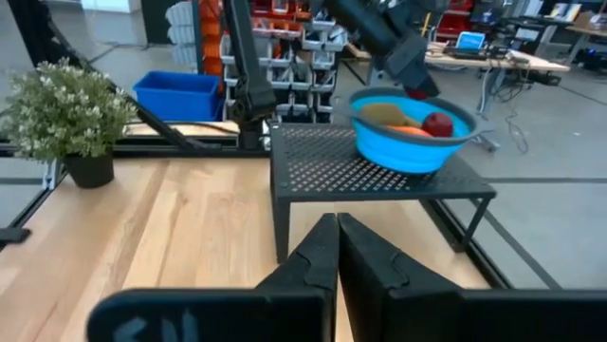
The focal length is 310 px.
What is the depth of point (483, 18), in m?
4.44
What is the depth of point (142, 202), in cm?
55.3
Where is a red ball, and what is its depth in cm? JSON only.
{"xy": [437, 124], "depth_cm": 46.1}
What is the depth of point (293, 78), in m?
2.23
